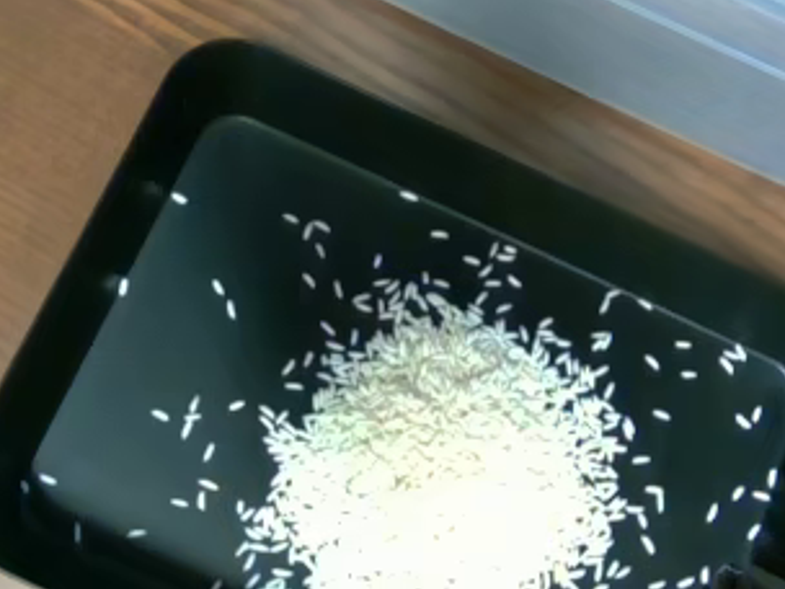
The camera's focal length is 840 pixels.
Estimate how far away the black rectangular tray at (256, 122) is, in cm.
29.5
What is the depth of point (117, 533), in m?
0.288
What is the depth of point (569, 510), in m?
0.299
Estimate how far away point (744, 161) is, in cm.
33.1
